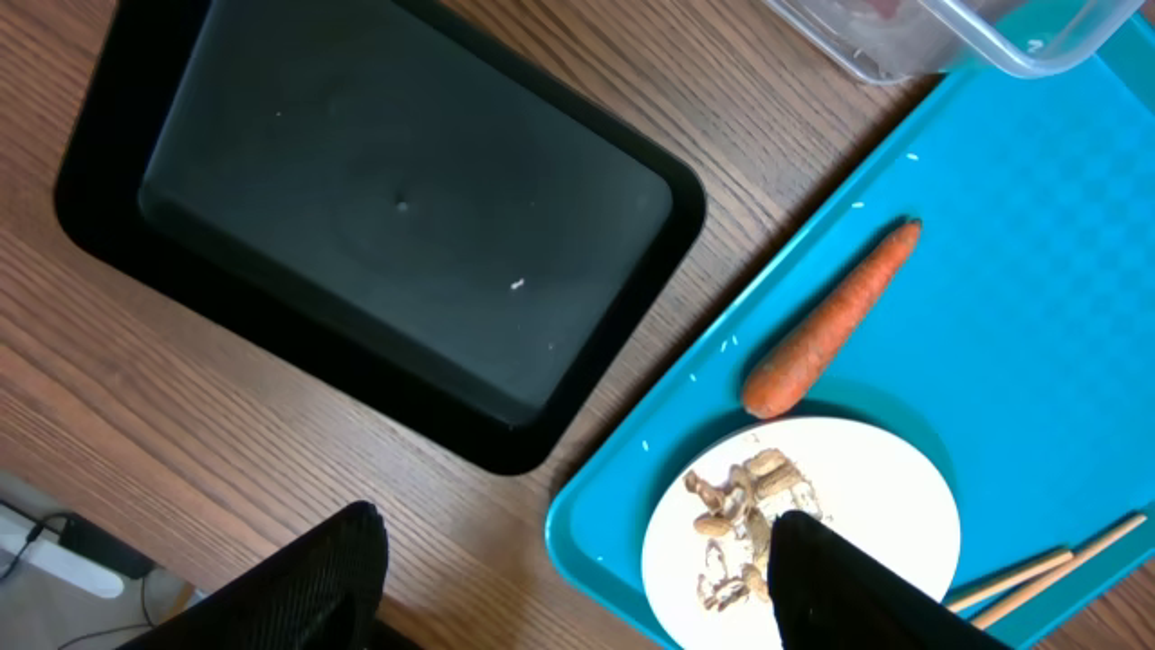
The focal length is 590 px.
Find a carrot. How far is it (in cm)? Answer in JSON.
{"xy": [800, 358], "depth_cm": 30.7}
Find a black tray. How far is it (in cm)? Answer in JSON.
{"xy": [338, 174], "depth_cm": 30.6}
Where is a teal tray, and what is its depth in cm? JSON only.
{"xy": [997, 360], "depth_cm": 33.0}
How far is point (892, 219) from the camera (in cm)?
30.8
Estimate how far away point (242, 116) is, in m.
0.299
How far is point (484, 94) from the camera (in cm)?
29.3
